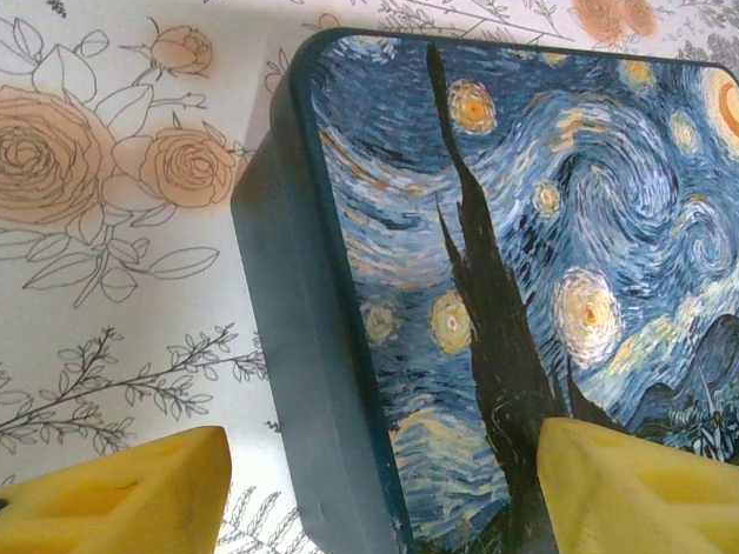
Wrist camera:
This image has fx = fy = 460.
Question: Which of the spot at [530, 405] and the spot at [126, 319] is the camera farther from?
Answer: the spot at [126, 319]

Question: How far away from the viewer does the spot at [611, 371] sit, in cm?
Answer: around 10.7 centimetres

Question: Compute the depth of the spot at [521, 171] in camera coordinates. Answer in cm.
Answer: around 10.4 centimetres

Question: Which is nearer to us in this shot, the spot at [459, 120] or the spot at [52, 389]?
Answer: the spot at [459, 120]

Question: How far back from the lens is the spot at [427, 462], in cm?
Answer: around 8.5 centimetres

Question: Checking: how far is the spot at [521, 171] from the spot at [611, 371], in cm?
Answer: around 5.2 centimetres

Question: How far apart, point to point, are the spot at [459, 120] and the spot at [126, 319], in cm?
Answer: around 10.4 centimetres

